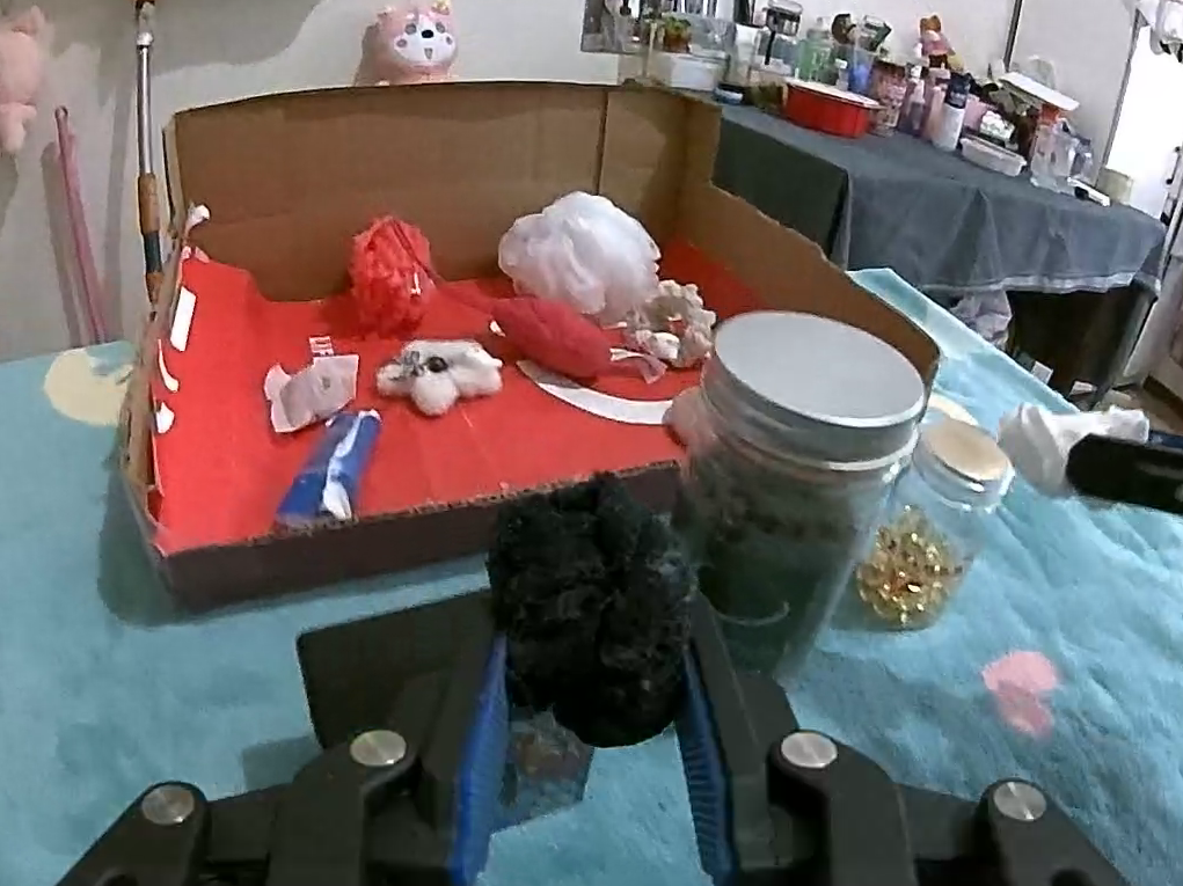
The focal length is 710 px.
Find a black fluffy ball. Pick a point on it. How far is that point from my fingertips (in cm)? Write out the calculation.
Where the fingertips would meet: at (588, 621), depth ≈ 13.1 cm
Black fluffy ball: at (589, 616), depth ≈ 10.1 cm
Ahead = object depth − fingertip depth = 10.1 − 13.1 = -3.0 cm
Right of the fingertips ≈ 0.0 cm
Down from the fingertips ≈ -0.8 cm
Distance = √(ahead² + right² + down²) = √((-3.0)² + 0.0² + (-0.8)²) = 3.1 cm
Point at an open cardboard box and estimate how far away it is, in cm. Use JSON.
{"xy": [403, 166], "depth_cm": 41.5}
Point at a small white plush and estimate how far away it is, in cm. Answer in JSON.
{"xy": [439, 373], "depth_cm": 35.0}
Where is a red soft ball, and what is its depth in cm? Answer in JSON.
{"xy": [559, 335], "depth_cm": 36.7}
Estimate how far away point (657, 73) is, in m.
1.270
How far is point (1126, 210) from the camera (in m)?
1.206
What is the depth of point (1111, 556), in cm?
30.7
